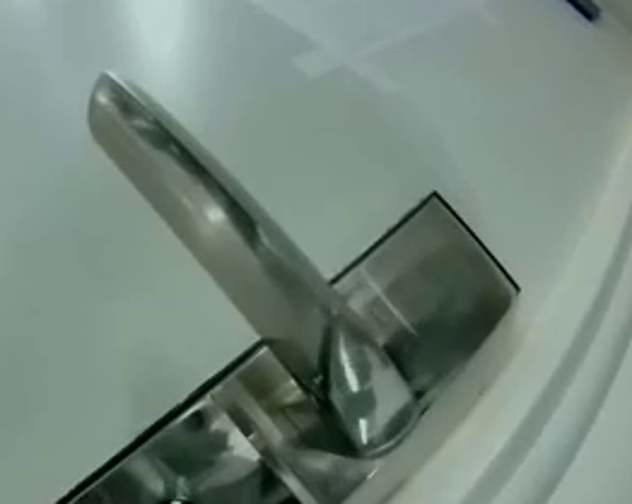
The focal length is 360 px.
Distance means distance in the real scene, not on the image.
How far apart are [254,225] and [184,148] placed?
1.20 inches

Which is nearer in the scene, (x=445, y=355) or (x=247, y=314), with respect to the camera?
(x=247, y=314)

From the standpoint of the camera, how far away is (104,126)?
101 mm

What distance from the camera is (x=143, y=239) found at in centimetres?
15.5

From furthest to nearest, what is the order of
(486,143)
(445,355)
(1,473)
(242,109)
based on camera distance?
(486,143)
(242,109)
(445,355)
(1,473)

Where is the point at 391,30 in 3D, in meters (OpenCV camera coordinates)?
(0.066, -0.173, 0.290)

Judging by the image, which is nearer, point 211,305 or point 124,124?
point 124,124

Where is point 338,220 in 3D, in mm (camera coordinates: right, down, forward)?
(11, -16, 191)

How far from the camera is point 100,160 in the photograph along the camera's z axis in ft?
0.55

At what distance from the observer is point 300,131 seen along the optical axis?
210 millimetres

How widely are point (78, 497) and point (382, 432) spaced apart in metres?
0.12

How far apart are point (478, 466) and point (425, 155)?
16.9 cm

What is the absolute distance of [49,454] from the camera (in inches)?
4.00

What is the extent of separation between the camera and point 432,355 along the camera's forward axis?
0.17 m

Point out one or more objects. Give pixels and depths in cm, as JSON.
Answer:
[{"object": "lock plate", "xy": [440, 278], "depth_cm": 19.2}, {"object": "lever handle", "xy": [218, 215], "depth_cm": 9.6}]

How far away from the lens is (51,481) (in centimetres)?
9.7

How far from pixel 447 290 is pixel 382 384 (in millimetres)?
110

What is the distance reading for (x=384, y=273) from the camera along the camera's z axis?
0.18 m
